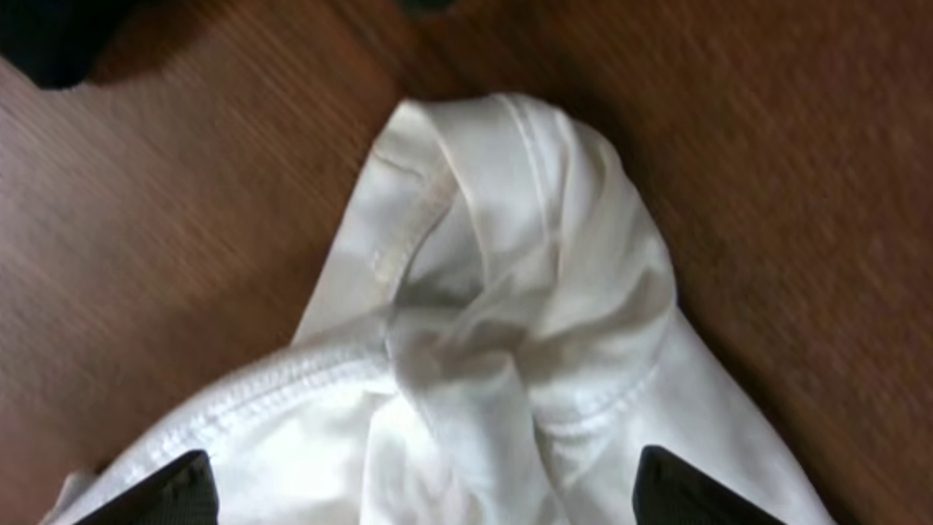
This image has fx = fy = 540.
the crumpled cloth seen at x=512, y=319 L-R distance from jaws = Right 2.2 centimetres
fingertips to the crumpled cloth seen at x=512, y=319 along approach axis = 5.4 centimetres
